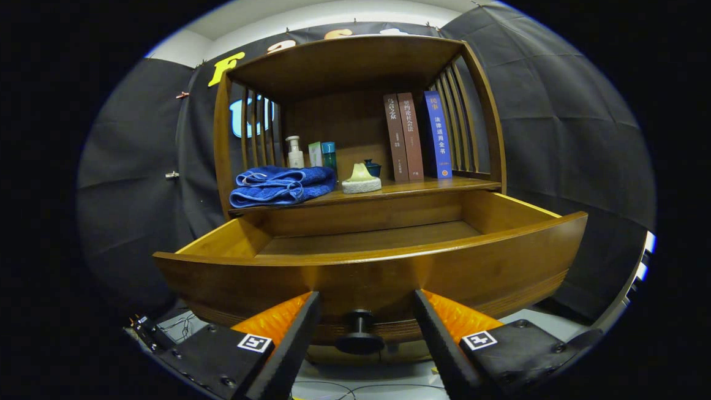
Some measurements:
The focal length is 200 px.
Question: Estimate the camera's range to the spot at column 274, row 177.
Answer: Depth: 36.6cm.

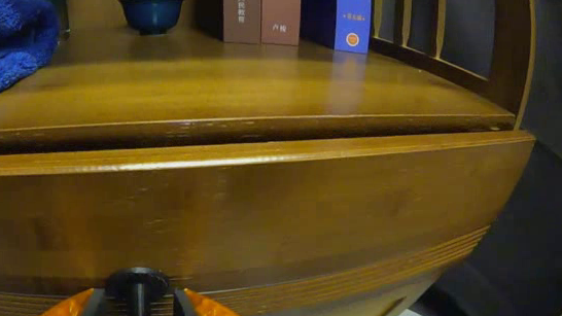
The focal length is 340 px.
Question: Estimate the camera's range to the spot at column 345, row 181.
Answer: Depth: 13.2cm.

